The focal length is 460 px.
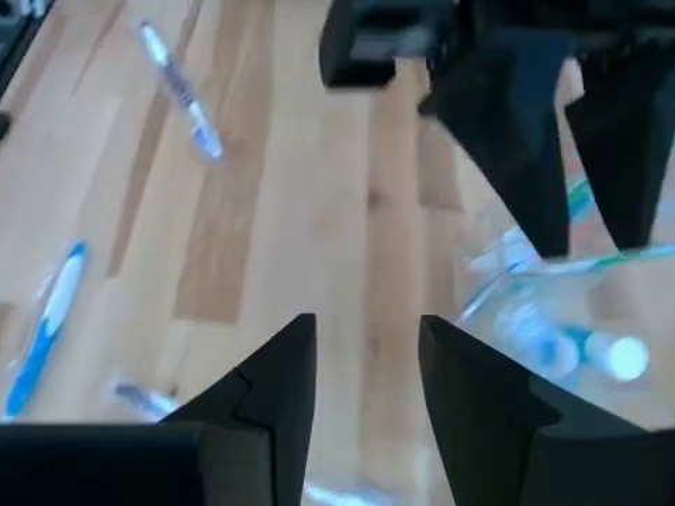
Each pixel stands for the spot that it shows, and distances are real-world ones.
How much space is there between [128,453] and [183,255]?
1.037ft

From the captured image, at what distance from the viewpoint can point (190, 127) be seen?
0.39 meters

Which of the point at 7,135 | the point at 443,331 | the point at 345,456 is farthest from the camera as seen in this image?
the point at 7,135

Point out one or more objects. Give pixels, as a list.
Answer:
- cup (529, 331)

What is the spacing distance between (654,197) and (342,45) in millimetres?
125

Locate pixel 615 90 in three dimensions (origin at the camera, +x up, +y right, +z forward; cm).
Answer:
(6.4, 11.0, 18.2)

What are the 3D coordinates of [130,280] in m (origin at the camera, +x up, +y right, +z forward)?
(-0.020, -0.148, 0.321)

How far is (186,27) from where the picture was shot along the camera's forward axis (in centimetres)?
44.9

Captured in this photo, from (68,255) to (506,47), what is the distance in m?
0.31

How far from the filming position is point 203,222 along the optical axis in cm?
35.0

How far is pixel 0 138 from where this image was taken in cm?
36.2

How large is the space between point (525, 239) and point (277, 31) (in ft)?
1.07

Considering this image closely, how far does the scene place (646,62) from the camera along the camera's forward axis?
0.17 m

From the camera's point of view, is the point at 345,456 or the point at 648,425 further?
the point at 648,425

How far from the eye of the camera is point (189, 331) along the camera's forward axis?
0.31 metres

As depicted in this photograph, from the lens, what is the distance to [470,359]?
0.08m

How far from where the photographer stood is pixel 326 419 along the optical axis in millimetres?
294

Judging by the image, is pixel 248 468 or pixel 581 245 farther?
pixel 581 245
